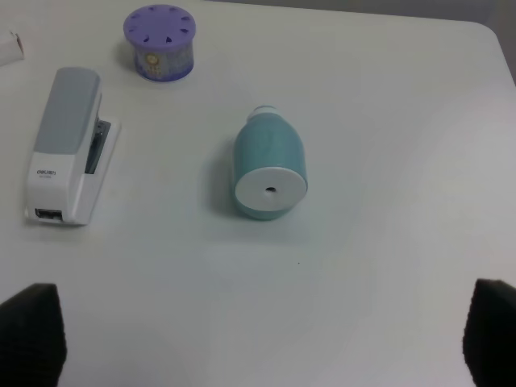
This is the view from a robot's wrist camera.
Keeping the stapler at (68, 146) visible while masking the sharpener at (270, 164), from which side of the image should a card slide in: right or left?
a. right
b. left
a. right

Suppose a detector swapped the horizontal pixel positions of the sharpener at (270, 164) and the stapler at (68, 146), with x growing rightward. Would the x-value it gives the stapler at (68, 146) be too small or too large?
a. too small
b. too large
b. too large

